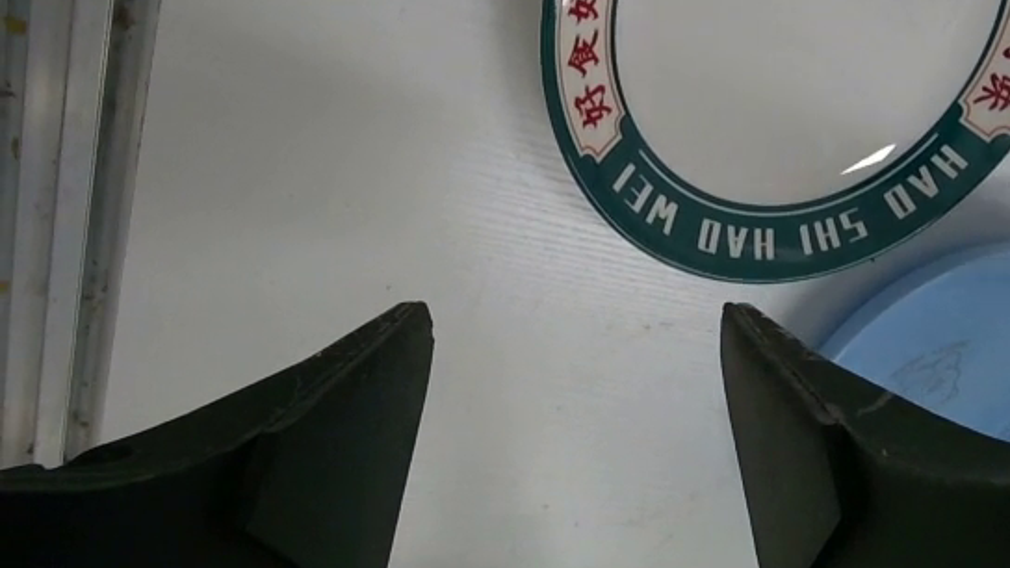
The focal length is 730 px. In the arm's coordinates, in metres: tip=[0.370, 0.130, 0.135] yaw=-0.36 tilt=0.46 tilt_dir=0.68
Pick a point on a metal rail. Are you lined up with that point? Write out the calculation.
Metal rail: pixel (75, 119)
Going straight down, the gripper lands at: (499, 127)
Error right in the picture: about -0.131 m
Error up in the picture: about 0.013 m
Picture right, in the arm's axes = (cos(yaw), sin(yaw)) = (cos(-0.36), sin(-0.36)) = (0.936, -0.352)
Picture up, in the arm's axes = (-sin(yaw), cos(yaw)) = (0.352, 0.936)
Move = error right * picture right + error up * picture up = -0.131 * (0.936, -0.352) + 0.013 * (0.352, 0.936) = (-0.118, 0.058) m
Goal = tip + move = (0.370, 0.130) + (-0.118, 0.058) = (0.252, 0.188) m
Length of the move = sqrt((-0.118)^2 + 0.058^2) = 0.131 m
Lined up (within 0.02 m)? 0.131 >= 0.02, so no
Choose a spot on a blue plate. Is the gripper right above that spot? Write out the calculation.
Blue plate: pixel (992, 340)
Going straight down, the gripper lands at: (499, 127)
Error right in the picture: about 0.240 m
Error up in the picture: about -0.137 m
Picture right, in the arm's axes = (cos(yaw), sin(yaw)) = (cos(-0.36), sin(-0.36)) = (0.936, -0.352)
Picture up, in the arm's axes = (-sin(yaw), cos(yaw)) = (0.352, 0.936)
Move = error right * picture right + error up * picture up = 0.240 * (0.936, -0.352) + (-0.137) * (0.352, 0.936) = (0.176, -0.213) m
Goal = tip + move = (0.370, 0.130) + (0.176, -0.213) = (0.546, -0.083) m
Length of the move = sqrt(0.176^2 + (-0.213)^2) = 0.276 m
Lined up (within 0.02 m)? 0.276 >= 0.02, so no
